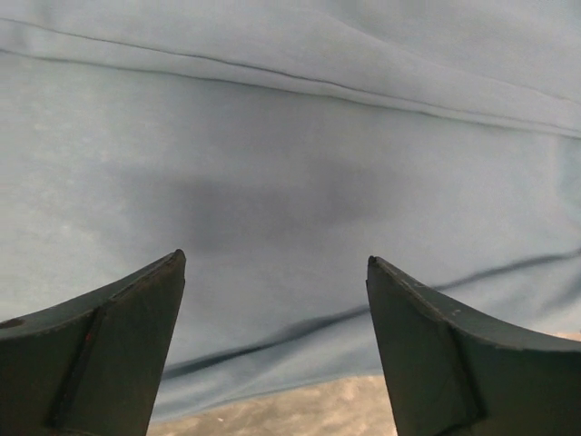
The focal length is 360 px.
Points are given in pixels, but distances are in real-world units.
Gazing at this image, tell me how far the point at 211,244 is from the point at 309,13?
0.13 metres

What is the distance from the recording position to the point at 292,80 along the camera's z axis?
17.4 cm

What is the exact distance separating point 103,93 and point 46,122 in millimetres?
28

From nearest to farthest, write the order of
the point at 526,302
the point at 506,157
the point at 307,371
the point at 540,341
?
the point at 540,341 → the point at 506,157 → the point at 307,371 → the point at 526,302

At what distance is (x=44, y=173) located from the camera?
0.16 meters

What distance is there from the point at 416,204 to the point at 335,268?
64mm

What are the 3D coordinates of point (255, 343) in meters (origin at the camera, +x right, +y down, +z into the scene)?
(-0.022, 0.080, 0.230)

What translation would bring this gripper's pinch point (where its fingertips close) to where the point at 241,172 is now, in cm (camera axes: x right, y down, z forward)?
(-1.9, -4.3, 3.6)

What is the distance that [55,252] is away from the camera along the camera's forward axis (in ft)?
0.58

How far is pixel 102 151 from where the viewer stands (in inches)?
6.53

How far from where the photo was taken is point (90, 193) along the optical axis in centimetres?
17.2

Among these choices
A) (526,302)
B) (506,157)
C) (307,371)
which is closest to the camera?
(506,157)

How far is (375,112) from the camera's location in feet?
0.63

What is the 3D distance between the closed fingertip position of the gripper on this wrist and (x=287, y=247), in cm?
6.0

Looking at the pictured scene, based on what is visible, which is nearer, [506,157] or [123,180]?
[123,180]

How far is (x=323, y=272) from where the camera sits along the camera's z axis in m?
0.22

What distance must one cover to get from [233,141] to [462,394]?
0.15 meters

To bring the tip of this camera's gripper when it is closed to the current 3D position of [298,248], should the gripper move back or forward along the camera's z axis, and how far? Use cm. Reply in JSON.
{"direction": "forward", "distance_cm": 6.1}

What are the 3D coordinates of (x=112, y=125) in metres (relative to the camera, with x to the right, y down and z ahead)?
(-0.082, -0.044, 0.163)

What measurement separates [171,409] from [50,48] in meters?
0.21

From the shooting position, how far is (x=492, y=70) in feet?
0.65

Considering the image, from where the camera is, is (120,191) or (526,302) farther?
(526,302)

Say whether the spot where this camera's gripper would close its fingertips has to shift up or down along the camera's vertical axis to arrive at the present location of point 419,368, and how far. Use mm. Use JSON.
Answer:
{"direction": "down", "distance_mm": 20}

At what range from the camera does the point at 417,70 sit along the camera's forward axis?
18.8 cm

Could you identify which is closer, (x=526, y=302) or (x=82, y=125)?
(x=82, y=125)

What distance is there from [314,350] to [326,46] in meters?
0.19

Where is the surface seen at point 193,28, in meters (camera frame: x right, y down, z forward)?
(-0.042, -0.085, 0.156)
